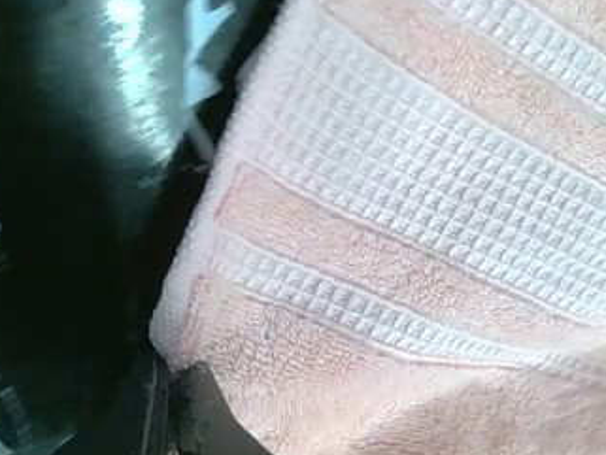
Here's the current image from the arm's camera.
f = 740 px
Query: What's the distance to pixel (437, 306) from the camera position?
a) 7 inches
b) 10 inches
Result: a
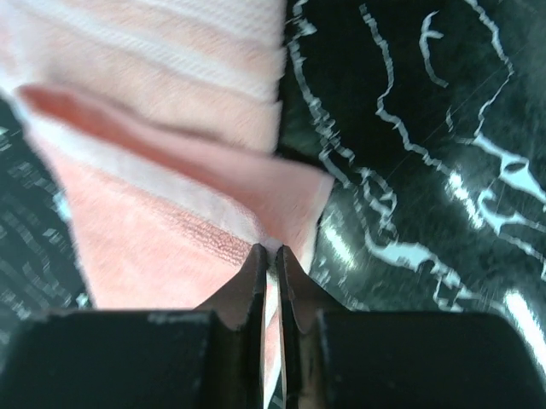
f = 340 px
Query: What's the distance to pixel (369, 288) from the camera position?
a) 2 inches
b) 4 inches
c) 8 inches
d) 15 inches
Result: c
